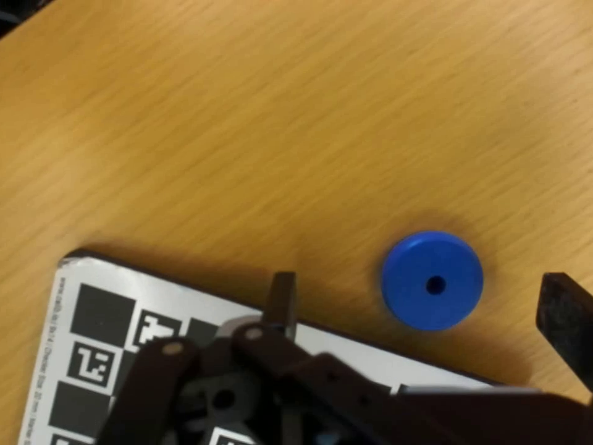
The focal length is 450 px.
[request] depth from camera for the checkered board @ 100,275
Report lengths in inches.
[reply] 7in
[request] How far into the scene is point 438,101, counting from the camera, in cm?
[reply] 16cm
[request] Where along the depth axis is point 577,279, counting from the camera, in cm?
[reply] 17cm
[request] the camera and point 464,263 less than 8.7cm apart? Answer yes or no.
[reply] no
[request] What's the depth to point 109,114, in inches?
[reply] 6in
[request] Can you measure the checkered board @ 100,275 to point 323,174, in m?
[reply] 0.09m
